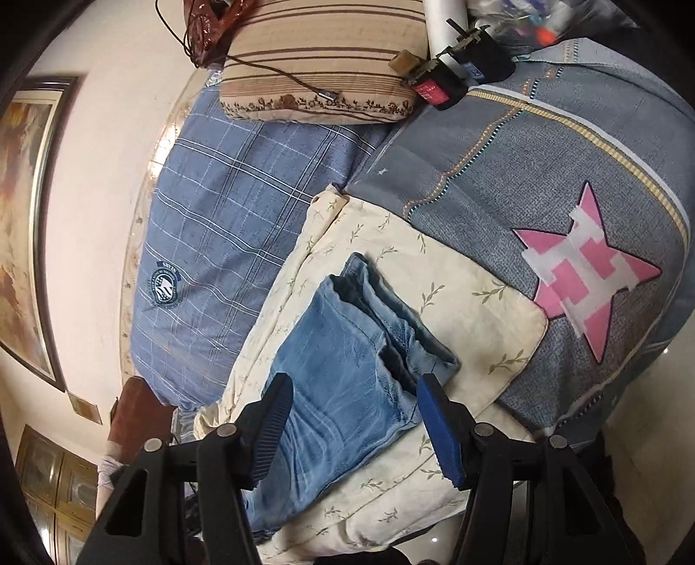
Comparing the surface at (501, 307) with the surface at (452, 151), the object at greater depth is the surface at (452, 151).
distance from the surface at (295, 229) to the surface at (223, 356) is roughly 414 millimeters
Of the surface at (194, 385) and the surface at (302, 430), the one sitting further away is the surface at (194, 385).
